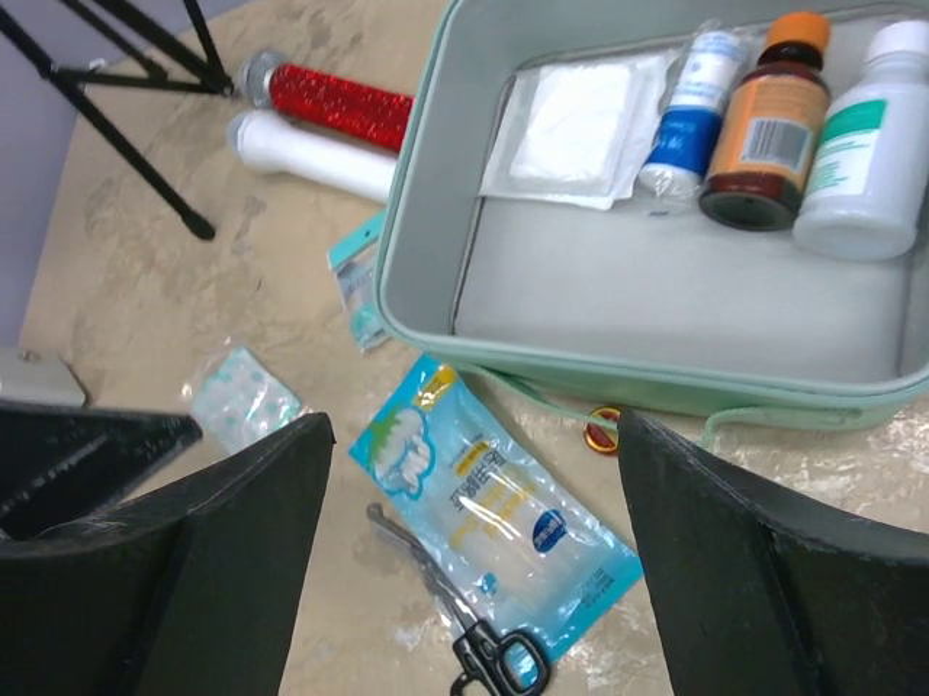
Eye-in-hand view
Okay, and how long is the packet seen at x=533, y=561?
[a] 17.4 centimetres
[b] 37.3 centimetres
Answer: [a]
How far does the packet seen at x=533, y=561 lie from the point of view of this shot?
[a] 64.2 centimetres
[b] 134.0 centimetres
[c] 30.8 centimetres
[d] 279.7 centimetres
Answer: [c]
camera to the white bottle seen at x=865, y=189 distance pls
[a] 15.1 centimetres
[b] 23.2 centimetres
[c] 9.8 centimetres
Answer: [b]
